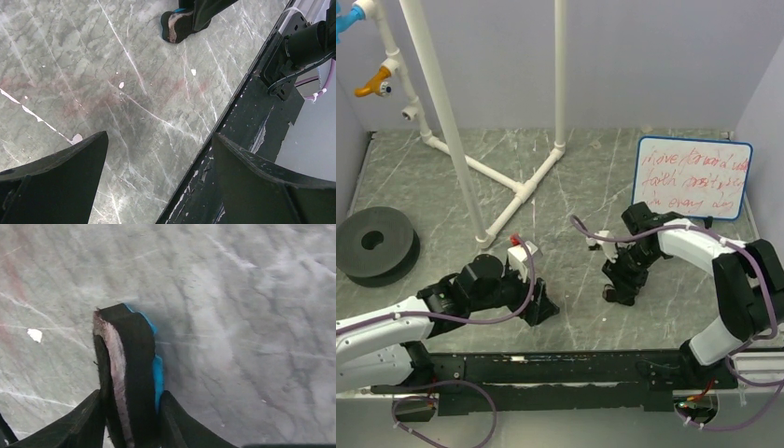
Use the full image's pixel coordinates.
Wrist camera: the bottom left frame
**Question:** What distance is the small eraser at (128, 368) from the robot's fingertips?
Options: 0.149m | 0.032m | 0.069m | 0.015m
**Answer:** 0.032m

